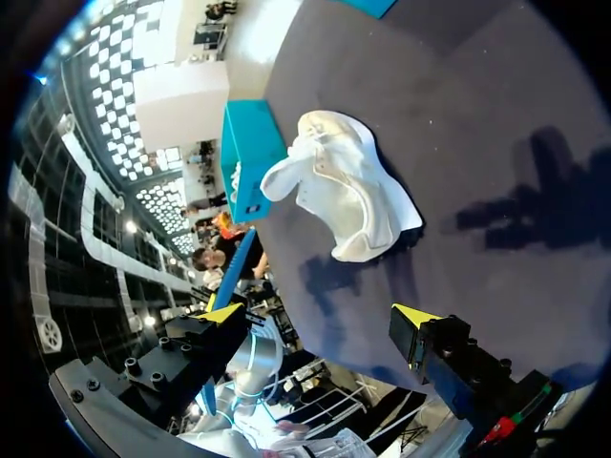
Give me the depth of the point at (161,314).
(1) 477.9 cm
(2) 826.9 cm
(1) 477.9 cm
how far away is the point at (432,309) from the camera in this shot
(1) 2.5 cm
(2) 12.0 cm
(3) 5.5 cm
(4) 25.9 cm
(4) 25.9 cm
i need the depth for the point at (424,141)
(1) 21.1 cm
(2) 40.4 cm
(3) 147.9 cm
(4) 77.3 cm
(1) 21.1 cm
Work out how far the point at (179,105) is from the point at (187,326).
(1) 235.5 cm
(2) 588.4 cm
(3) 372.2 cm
(2) 588.4 cm
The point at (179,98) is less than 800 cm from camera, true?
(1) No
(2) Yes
(2) Yes
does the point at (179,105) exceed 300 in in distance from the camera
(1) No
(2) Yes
(1) No
